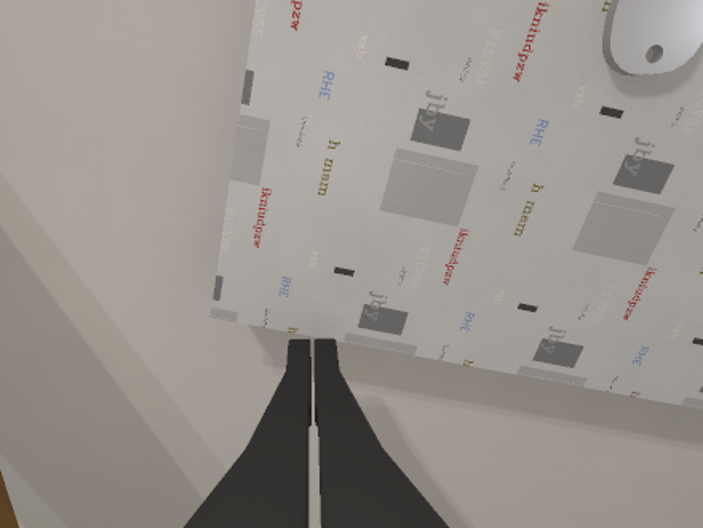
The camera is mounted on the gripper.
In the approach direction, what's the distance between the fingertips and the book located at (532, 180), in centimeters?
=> 0.5 centimeters
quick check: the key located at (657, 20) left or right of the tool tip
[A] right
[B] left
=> [A] right
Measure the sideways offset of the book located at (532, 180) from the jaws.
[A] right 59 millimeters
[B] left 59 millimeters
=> [A] right 59 millimeters
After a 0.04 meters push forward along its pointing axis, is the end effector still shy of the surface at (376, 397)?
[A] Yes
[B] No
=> [B] No
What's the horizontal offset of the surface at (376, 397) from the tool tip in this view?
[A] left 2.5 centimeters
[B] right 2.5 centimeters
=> [B] right 2.5 centimeters
